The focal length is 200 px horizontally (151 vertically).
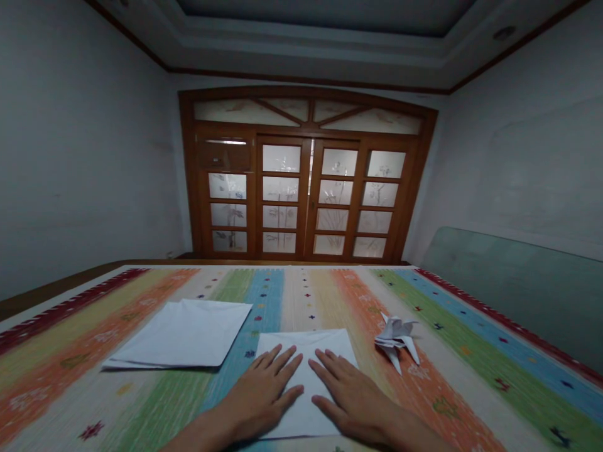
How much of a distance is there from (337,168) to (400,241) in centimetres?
149.9

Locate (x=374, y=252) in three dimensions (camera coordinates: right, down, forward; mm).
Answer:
(1002, 479, 2636)

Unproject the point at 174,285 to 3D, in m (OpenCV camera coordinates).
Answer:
(-0.454, 0.282, 0.721)

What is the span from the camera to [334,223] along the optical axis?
96.59 inches

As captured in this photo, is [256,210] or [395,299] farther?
[256,210]

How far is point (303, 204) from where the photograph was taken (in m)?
2.36

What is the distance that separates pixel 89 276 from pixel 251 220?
1.67 metres

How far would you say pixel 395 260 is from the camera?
8.759ft

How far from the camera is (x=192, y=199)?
2.41 m

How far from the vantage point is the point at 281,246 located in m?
2.58

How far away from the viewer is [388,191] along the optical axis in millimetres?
2291

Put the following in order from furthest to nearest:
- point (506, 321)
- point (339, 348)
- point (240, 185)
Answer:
point (240, 185) > point (506, 321) > point (339, 348)

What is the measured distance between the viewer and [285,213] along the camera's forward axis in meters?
2.40

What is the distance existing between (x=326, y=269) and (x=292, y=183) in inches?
64.12

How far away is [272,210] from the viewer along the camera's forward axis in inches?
93.72

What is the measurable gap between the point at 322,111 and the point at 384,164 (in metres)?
0.96

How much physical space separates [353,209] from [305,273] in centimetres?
173.2

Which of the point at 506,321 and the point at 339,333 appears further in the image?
the point at 506,321

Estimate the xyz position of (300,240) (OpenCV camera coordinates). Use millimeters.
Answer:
(-14, 256, 2516)

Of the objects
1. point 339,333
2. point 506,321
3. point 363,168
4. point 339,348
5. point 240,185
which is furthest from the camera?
point 240,185

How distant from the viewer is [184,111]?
200.7cm

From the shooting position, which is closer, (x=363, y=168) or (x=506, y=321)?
(x=506, y=321)

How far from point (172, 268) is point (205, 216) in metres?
1.76
